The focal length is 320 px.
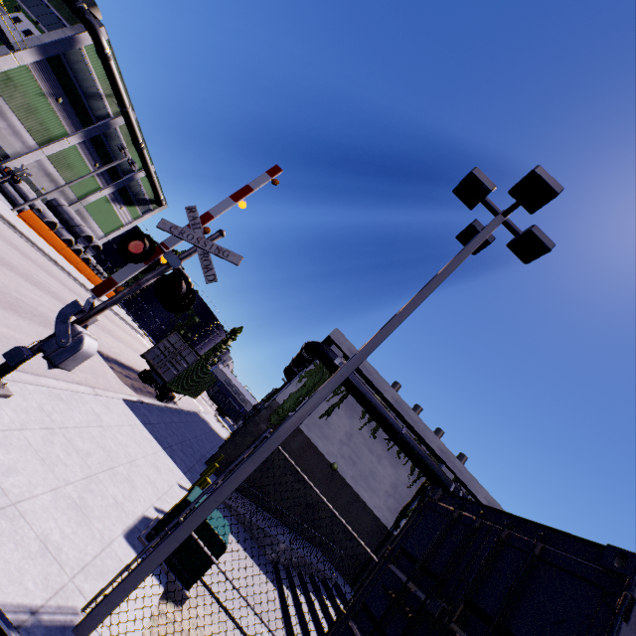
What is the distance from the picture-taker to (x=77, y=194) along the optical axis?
37.8m

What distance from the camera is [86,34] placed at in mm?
26844

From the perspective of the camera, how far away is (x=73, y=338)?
583 centimetres

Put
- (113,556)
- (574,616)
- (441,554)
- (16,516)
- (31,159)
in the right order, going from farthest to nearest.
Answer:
(31,159) → (113,556) → (16,516) → (441,554) → (574,616)

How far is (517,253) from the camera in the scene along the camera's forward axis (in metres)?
7.39

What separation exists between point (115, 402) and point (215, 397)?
191ft

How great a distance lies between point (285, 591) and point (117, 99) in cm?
4158

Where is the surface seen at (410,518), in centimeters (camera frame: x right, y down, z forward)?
(122, 263, 418)

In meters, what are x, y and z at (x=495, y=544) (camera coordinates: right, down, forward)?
(1.64, 2.08, 2.93)

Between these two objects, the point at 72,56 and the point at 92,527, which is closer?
the point at 92,527

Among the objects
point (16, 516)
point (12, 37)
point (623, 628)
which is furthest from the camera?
point (12, 37)

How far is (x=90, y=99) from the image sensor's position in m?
31.2

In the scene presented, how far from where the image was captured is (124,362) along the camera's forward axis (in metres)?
20.3

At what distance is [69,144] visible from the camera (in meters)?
32.7

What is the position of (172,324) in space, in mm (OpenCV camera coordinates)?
(-28814, 1278, 62938)

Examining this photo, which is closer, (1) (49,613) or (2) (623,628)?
(2) (623,628)

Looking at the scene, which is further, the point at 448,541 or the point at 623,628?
the point at 448,541

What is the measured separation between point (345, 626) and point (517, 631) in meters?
2.08

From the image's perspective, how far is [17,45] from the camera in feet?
81.6

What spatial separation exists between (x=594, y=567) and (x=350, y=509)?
18378 mm

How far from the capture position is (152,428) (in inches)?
512

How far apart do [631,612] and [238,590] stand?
4.26m

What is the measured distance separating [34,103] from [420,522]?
41.8 metres
